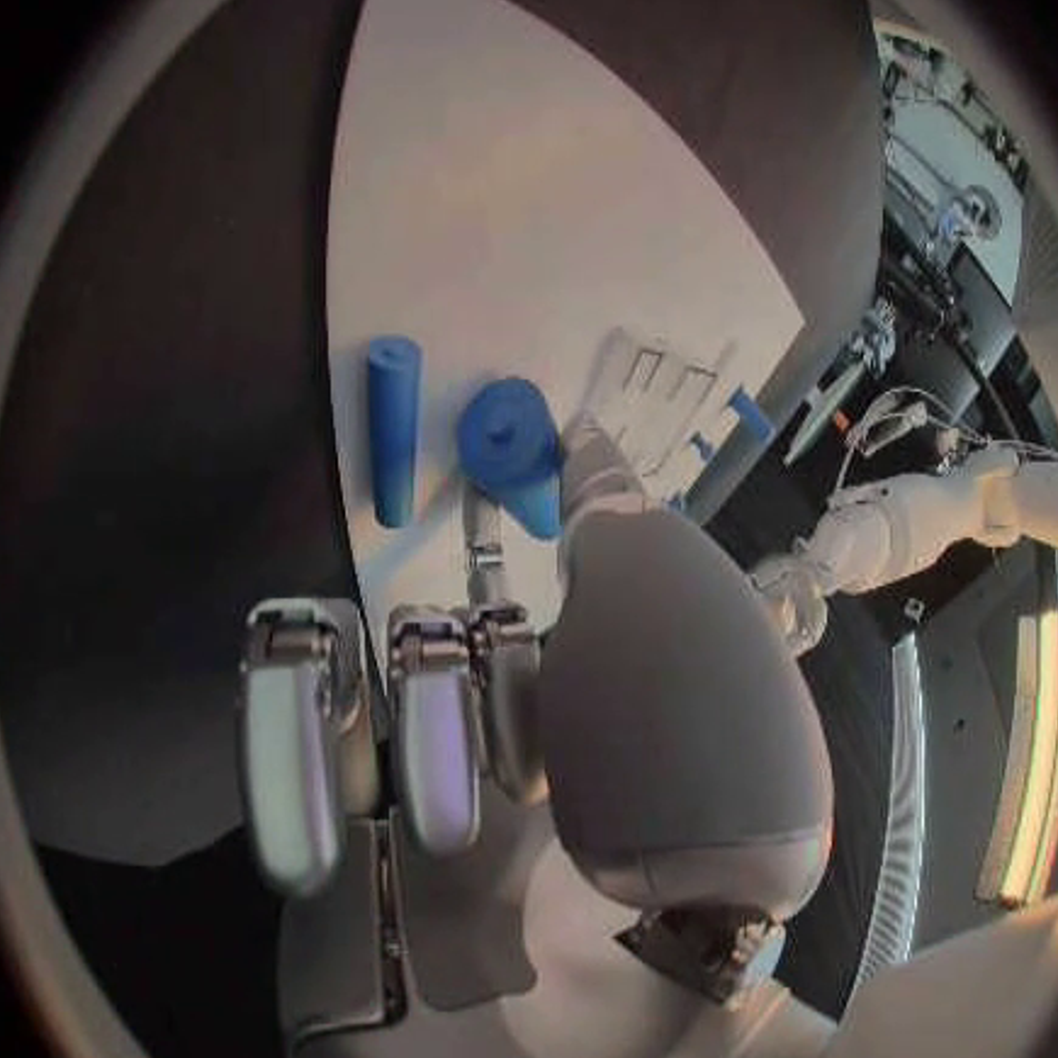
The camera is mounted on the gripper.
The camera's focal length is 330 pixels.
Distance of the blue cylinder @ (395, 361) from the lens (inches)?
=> ~2.6 inches
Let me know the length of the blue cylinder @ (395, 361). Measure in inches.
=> ~1.8 inches
